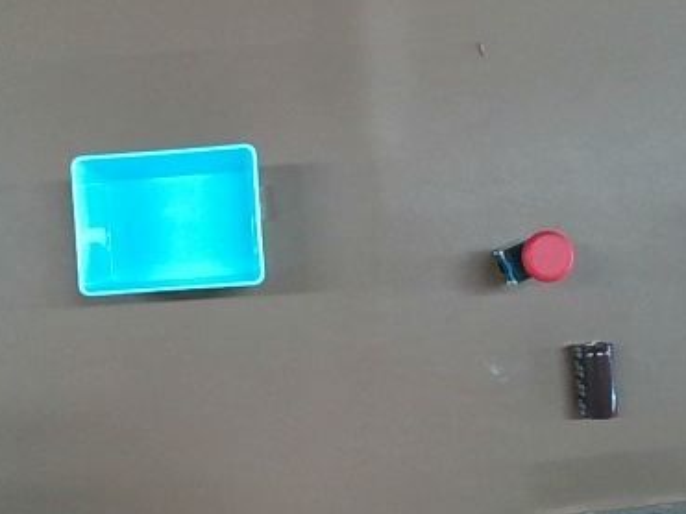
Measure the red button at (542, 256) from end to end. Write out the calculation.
Physical span ≈ 3.9 cm
Endpoints: (522, 256), (574, 256)
Apparent span = 574 - 522 = 52 px
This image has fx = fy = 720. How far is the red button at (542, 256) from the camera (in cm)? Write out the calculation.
Depth = focal length · physical span / apparent span = 720 · 3.9 / 52 = 54.0 cm
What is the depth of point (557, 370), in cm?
60.8
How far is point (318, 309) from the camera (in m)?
0.615
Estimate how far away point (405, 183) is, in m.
0.612
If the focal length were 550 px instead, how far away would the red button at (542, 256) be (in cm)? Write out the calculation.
Depth = focal length · physical span / apparent span = 550 · 3.9 / 52 = 41.2 cm
